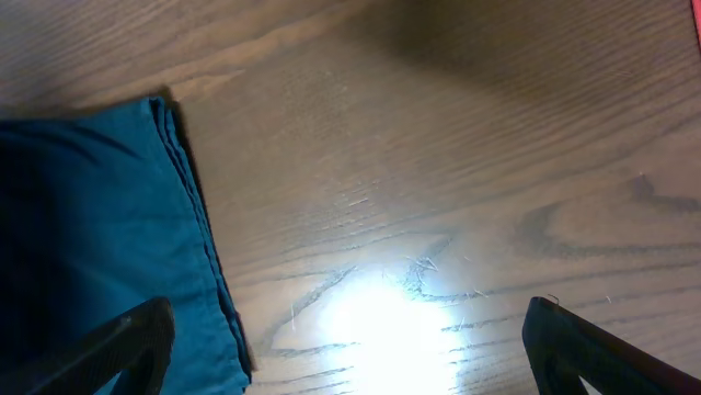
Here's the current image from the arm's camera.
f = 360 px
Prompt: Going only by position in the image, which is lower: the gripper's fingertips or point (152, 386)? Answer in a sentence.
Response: Point (152, 386) is lower in the image.

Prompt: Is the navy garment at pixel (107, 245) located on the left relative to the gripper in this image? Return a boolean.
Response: True

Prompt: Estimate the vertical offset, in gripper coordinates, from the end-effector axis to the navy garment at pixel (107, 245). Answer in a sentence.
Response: Move the gripper 10.9 cm down.

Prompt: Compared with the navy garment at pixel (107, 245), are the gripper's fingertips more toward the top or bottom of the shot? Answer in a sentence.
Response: The gripper's fingertips are closer to the bottom edge than the navy garment at pixel (107, 245).

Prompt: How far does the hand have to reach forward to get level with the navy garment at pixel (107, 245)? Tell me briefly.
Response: Estimated 21.0 cm.

